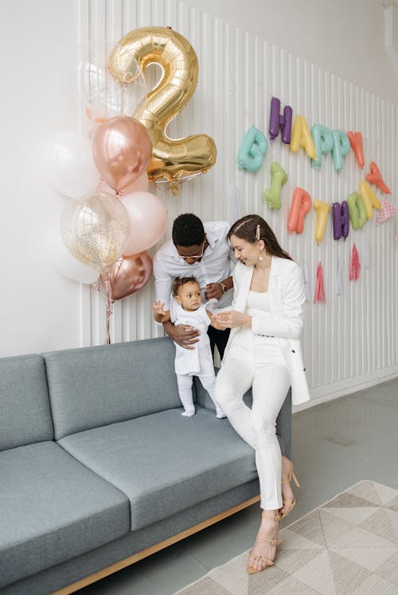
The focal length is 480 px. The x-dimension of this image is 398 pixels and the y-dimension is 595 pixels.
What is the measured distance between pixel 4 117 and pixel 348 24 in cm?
364

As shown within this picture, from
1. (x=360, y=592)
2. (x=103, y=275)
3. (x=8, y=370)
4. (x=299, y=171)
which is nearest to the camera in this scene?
(x=360, y=592)

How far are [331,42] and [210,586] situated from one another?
4.42 metres

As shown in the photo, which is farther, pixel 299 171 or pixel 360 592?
pixel 299 171

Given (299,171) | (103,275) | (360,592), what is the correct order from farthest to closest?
(299,171), (103,275), (360,592)

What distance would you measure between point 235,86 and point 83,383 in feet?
7.95

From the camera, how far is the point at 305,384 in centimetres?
239

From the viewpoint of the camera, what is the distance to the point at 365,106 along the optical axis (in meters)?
4.73

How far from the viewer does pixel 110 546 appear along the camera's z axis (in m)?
1.71

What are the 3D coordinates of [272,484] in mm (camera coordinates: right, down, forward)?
(311, 794, 2037)

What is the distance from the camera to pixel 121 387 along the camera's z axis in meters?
2.43

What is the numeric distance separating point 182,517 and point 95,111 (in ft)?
6.51

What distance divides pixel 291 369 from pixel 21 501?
1357 millimetres

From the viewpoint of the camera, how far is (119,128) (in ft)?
7.41

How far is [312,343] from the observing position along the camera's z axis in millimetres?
4195

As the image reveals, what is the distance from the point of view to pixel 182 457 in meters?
1.99

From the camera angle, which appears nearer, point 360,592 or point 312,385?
point 360,592

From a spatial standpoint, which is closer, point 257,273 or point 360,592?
point 360,592

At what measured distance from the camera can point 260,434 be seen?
6.98 ft

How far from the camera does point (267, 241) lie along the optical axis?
2.53m

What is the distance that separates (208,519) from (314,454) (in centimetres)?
128

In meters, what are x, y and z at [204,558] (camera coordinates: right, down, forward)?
(0.02, 1.08, 2.00)

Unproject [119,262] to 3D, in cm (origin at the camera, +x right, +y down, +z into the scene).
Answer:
(-43, -19, 263)
